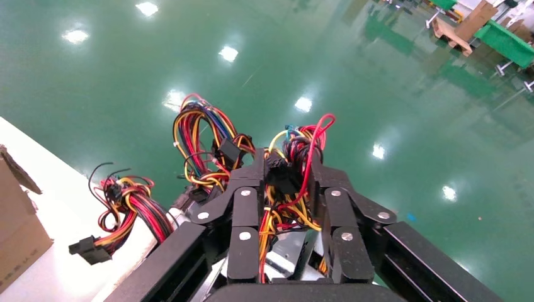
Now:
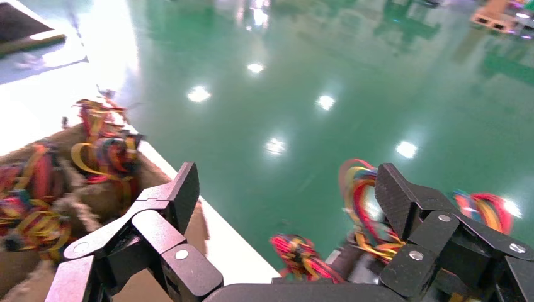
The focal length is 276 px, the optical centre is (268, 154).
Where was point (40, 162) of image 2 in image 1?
out of view
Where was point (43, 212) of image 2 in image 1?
out of view
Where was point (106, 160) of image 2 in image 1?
out of view
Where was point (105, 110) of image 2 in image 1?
out of view
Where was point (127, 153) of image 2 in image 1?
out of view
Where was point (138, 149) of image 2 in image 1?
out of view
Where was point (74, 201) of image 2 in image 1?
out of view
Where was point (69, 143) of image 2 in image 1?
out of view
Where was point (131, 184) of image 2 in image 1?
out of view
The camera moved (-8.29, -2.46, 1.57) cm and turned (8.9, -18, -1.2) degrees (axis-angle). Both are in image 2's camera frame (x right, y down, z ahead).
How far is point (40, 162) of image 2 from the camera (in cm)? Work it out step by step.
Match in image 1: out of view, so can't triangulate
Depth: about 37.6 cm
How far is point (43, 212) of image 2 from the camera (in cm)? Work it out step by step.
Match in image 1: out of view, so can't triangulate
Depth: about 34.0 cm
